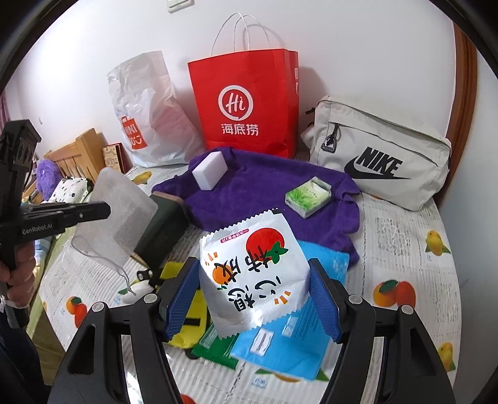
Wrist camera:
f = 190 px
Query: The purple towel @ (256, 181) remains still. In the picture, must the white packet travel down or up to get to it?
Result: up
Query: Using the white sponge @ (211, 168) as the baseline, is the blue tissue pack closer to the camera or farther from it?
Result: closer
Query: The blue tissue pack stays where it is. Does the purple towel @ (256, 181) need to move up or down in the image to get there?
Result: down
Query: Seen from the wrist camera, is moving the white sponge toward the blue tissue pack a move to the right or to the left?
Result: right
Query: The purple towel @ (256, 181) stays put while the blue tissue pack is moved to it. Is that move closer to the camera or farther from the camera?
Result: farther
Query: Is the white sponge more than 5 inches in width?
Result: No.
Query: To be at the white packet, must the purple towel @ (256, 181) go farther from the camera or closer to it?
Result: closer
